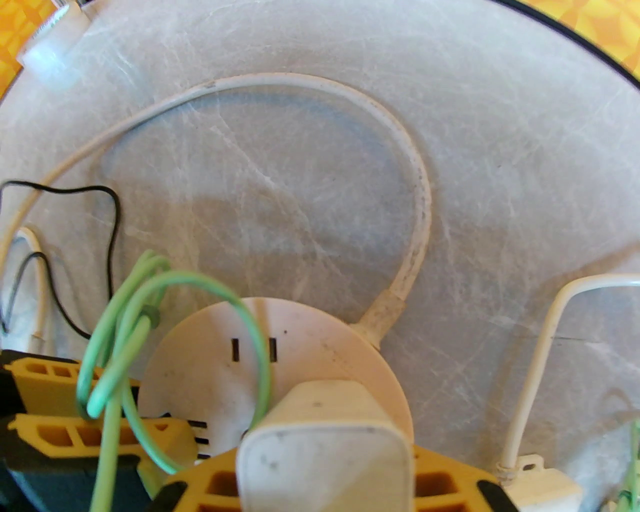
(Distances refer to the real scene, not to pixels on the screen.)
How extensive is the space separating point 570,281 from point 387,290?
0.313 feet

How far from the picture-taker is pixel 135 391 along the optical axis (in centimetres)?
10.8

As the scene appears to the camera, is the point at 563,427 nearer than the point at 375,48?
Yes

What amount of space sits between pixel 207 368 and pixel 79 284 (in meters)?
0.11

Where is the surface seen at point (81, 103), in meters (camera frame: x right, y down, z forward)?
(-0.186, -0.132, 0.177)

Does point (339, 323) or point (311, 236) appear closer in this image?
point (339, 323)

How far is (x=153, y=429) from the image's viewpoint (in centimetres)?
8.4

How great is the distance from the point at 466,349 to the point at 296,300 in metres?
0.07

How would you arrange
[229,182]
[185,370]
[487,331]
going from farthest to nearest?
[229,182], [487,331], [185,370]

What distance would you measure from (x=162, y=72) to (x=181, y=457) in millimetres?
219

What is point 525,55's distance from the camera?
0.513 ft

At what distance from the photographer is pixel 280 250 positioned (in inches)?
5.62

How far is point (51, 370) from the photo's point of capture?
0.09 metres

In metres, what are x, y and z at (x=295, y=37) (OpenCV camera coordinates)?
(-0.016, -0.147, 0.167)

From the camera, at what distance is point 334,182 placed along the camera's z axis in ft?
0.48

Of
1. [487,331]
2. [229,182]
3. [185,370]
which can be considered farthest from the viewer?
[229,182]

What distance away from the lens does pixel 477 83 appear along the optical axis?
153 mm

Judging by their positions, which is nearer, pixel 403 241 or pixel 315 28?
pixel 403 241

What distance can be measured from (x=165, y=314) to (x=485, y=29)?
0.27 m

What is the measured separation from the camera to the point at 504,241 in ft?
0.45

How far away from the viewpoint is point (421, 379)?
12.9 cm

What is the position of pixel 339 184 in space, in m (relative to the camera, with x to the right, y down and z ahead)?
(0.008, -0.040, 0.146)

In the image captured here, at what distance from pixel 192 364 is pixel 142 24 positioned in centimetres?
28.6
